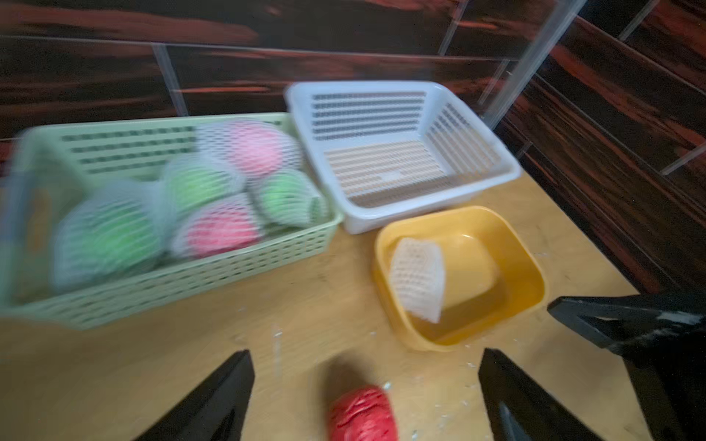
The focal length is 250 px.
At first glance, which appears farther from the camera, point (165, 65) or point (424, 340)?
point (165, 65)

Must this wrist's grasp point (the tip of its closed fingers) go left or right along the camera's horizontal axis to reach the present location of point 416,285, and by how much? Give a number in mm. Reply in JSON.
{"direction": "right", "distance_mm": 71}

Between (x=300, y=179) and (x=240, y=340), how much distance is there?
191 mm

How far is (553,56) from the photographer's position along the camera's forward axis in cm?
54.1

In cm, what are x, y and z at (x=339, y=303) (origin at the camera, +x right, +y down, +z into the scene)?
(-2.9, 10.0, 33.0)

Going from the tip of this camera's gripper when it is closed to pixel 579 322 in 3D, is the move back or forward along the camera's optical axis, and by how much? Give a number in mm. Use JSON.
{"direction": "forward", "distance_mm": 73}

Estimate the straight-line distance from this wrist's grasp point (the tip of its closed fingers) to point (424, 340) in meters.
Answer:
0.194

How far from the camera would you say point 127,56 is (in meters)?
0.278

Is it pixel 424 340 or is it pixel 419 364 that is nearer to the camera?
pixel 424 340

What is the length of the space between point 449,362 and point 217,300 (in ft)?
0.987

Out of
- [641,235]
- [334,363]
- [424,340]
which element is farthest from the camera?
[641,235]

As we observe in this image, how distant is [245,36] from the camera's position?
313 millimetres

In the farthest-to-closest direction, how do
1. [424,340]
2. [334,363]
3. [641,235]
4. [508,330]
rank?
1. [641,235]
2. [508,330]
3. [334,363]
4. [424,340]

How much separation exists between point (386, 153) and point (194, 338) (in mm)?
424

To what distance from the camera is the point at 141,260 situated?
25.4 cm

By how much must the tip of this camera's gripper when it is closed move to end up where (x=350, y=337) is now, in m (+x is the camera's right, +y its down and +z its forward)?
(-0.014, 0.084, 0.216)

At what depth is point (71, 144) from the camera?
0.276m

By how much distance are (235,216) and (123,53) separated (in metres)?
0.210

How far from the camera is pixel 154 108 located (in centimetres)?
33.1

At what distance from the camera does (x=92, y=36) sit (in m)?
0.255

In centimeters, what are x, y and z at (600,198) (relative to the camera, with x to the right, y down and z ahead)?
(51.8, -5.1, 53.7)

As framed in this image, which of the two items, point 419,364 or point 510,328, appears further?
point 510,328

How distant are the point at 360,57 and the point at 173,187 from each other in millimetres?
331

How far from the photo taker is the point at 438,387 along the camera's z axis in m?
0.305

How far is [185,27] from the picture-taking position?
0.281 m

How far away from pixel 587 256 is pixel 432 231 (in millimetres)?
362

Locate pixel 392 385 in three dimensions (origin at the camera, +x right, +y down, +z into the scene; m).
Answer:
(0.037, 0.181, 0.294)
